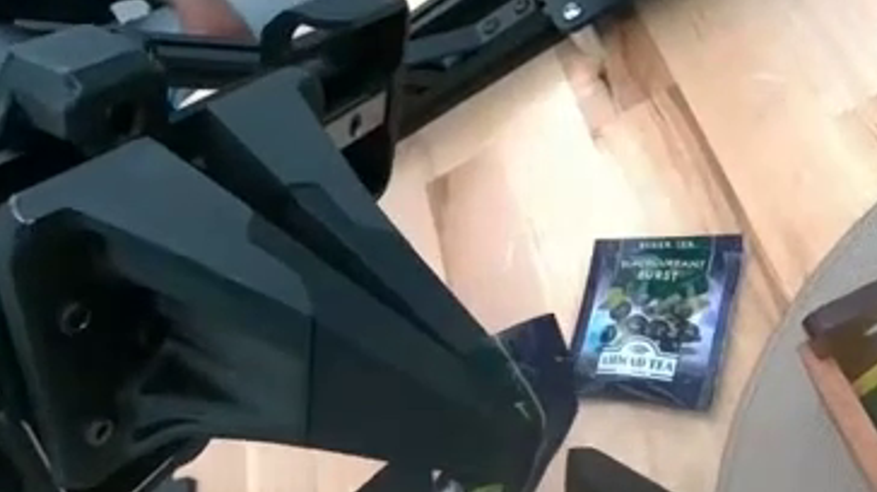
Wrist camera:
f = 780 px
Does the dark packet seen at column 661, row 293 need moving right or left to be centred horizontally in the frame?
left
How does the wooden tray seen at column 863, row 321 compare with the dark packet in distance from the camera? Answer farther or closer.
closer
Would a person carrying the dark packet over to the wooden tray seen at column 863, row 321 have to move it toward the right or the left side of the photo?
right
